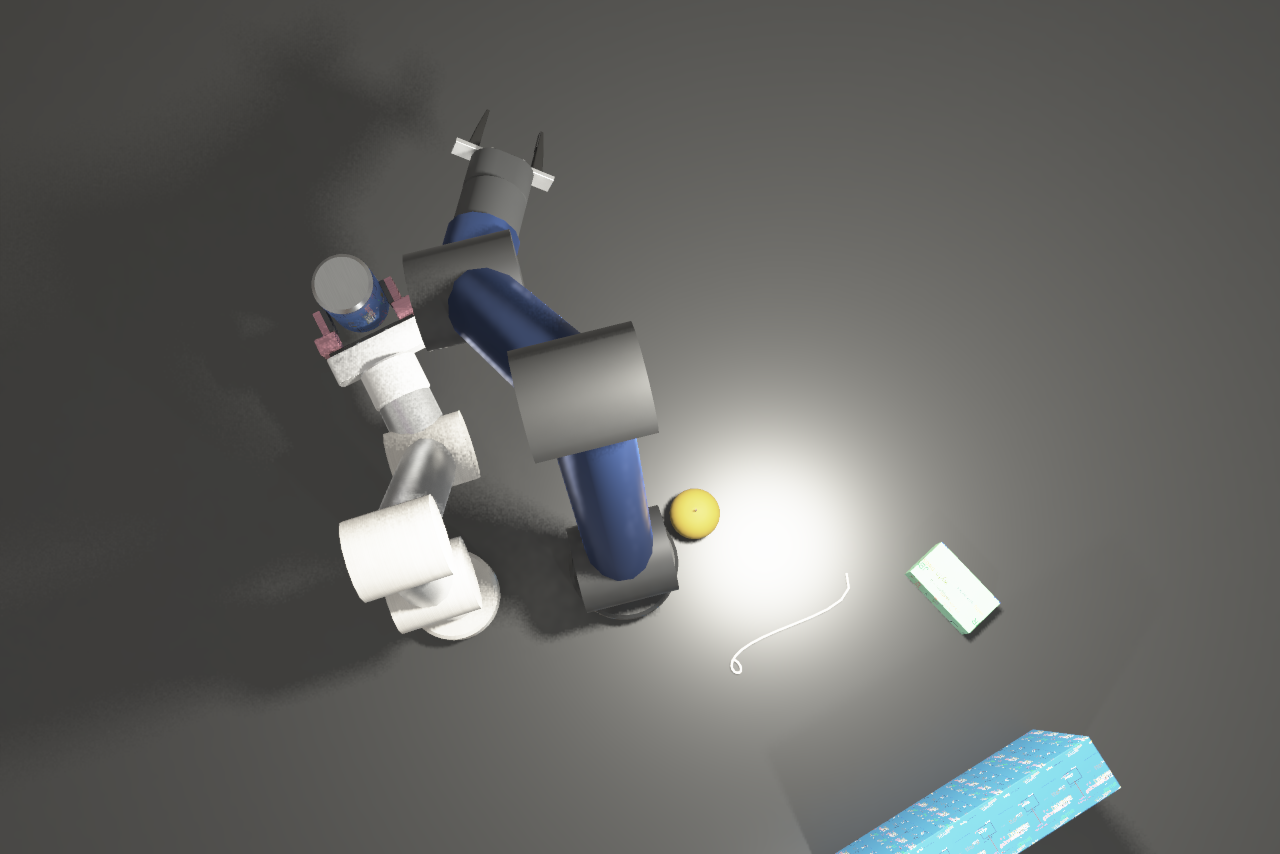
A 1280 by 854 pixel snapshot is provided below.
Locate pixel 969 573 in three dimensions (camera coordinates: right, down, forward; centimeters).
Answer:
(38.3, 17.0, 149.3)

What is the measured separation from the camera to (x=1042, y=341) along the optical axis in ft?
5.20

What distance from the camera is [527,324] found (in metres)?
1.11

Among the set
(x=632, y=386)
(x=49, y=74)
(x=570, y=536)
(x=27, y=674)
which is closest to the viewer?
(x=632, y=386)

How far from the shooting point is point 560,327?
1.10 metres

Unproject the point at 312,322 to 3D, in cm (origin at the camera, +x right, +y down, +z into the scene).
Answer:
(-40.6, -13.0, 159.3)

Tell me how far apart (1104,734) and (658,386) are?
0.66 meters

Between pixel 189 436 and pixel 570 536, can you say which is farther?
pixel 189 436

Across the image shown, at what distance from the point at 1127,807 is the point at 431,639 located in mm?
829

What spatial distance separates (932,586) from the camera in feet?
4.89

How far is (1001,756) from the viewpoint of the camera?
145.1 centimetres

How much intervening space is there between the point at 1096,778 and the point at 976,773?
17.1 centimetres

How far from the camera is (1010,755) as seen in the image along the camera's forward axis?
142.9 centimetres

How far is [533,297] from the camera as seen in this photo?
1163 mm

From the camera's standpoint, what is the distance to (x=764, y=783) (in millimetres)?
1484

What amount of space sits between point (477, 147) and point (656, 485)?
46.1cm
